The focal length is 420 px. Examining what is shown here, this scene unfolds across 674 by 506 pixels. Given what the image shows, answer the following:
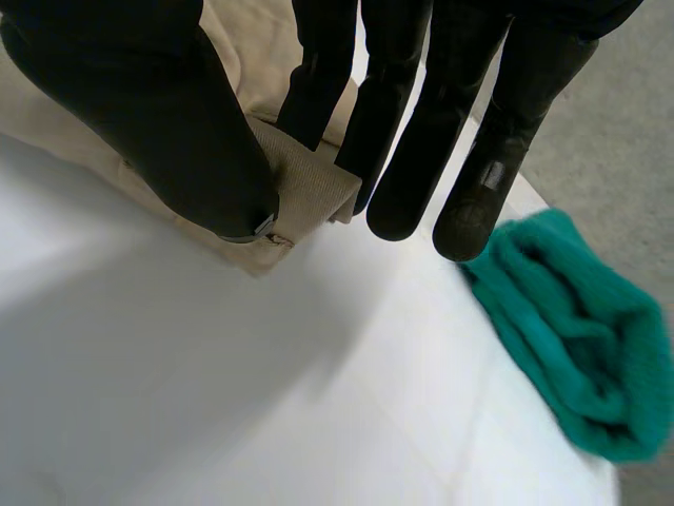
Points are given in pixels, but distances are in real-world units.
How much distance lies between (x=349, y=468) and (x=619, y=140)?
591mm

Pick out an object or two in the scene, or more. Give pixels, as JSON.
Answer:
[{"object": "green cloth", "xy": [574, 332]}, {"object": "beige cloth", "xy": [306, 194]}]

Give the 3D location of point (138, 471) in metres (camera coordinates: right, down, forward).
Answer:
(-0.058, 0.066, 0.123)

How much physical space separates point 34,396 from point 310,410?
0.093 meters

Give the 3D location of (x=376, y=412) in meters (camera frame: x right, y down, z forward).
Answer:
(0.019, 0.073, 0.186)

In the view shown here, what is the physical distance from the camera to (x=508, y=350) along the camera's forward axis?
0.281 m

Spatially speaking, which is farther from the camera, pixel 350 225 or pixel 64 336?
pixel 350 225

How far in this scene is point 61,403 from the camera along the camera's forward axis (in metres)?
0.118

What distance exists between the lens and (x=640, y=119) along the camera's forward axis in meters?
0.535

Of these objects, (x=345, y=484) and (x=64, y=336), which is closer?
(x=64, y=336)

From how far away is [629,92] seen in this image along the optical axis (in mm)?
530

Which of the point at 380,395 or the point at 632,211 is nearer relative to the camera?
the point at 380,395

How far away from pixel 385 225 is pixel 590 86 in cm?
57.1

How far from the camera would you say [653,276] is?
1.950ft

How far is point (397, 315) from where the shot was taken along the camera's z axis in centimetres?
23.0

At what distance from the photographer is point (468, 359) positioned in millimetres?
247

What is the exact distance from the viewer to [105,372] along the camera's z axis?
0.415ft

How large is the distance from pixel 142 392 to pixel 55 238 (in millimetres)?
60
